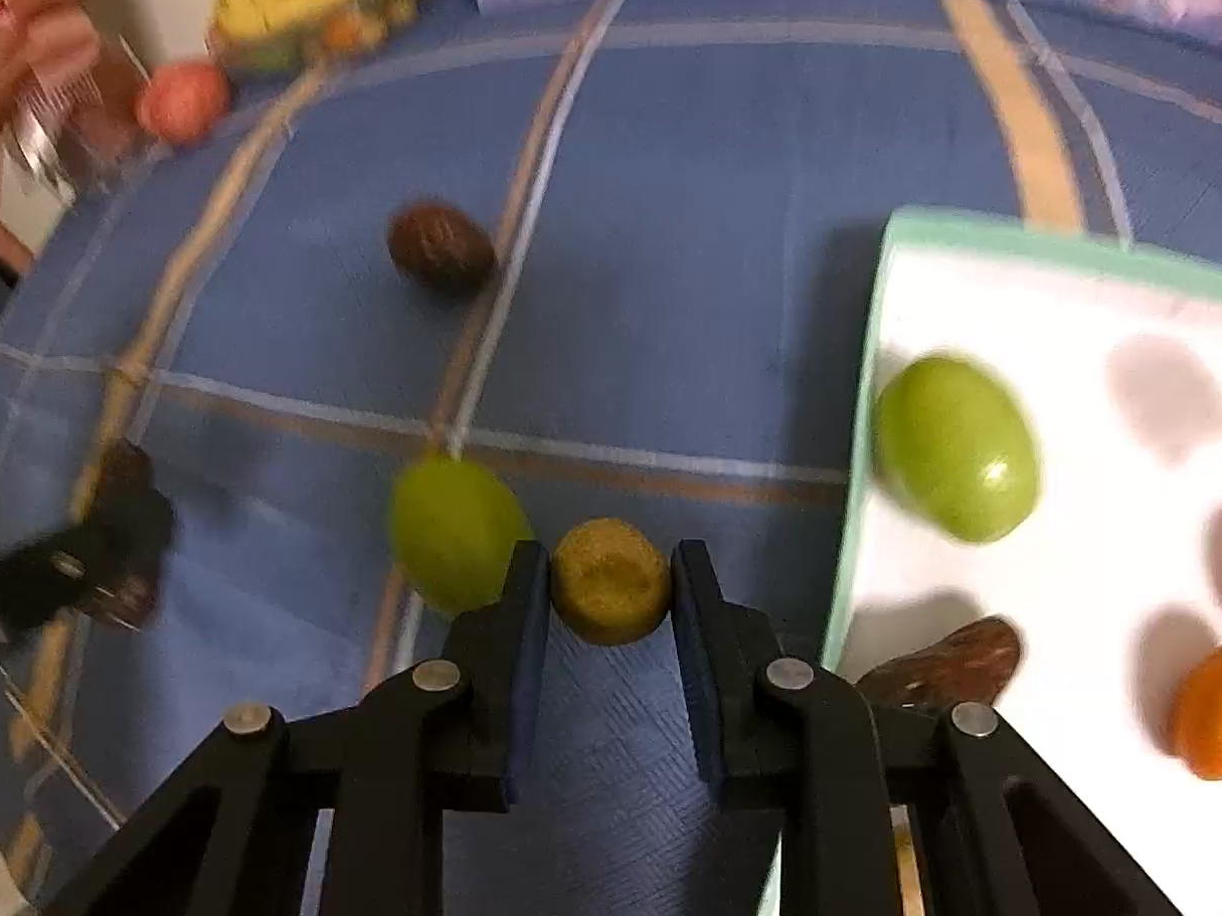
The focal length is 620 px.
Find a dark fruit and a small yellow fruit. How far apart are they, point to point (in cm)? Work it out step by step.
Dark fruit: at (434, 242), depth: about 21.1 cm
Small yellow fruit: at (607, 573), depth: about 10.8 cm
Difference in the image plane: about 10.7 cm
Depth difference = 21.1 - 10.8 = 10.3 cm
Distance = sqrt(difference in the image plane^2 + depth difference^2) = sqrt(10.7^2 + 10.3^2) = 14.9 cm
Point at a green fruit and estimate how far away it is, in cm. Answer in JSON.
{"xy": [954, 437], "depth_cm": 12.4}
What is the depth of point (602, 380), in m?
0.194
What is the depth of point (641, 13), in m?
0.290
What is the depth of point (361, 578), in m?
0.184
